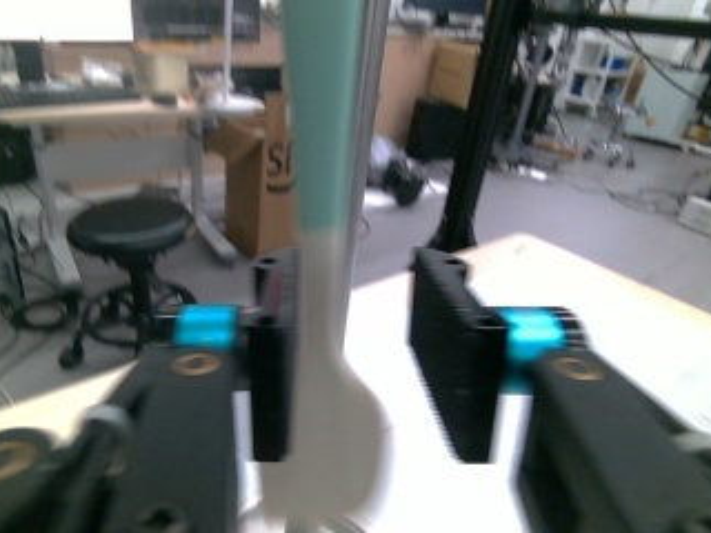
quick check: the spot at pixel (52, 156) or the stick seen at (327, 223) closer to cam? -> the stick seen at (327, 223)
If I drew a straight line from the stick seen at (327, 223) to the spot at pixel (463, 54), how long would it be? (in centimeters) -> about 360.4 cm
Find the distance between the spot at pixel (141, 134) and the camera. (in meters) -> about 1.863 m
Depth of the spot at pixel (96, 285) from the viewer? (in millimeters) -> about 1648 mm
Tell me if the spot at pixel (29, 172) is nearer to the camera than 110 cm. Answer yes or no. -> no
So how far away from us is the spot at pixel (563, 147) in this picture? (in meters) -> about 3.761 m
